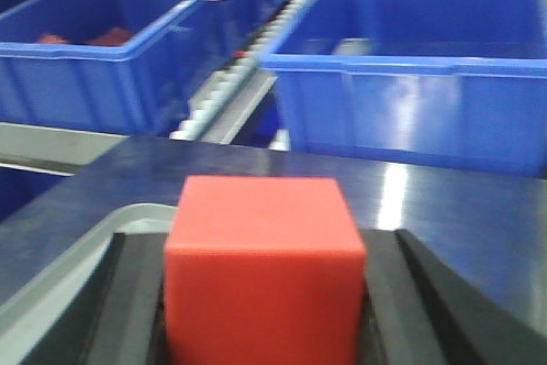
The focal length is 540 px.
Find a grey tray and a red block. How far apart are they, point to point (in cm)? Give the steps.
Grey tray: at (40, 314), depth ≈ 48.0 cm
Red block: at (261, 292), depth ≈ 8.7 cm
Gap across the image ≈ 24.0 cm
Depth gap = 48.0 − 8.7 = 39.3 cm
Distance = √(gap across the image² + depth gap²) = √(24.0² + 39.3²) = 46.0 cm
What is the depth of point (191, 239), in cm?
8.9
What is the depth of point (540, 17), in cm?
69.1
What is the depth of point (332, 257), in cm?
8.7
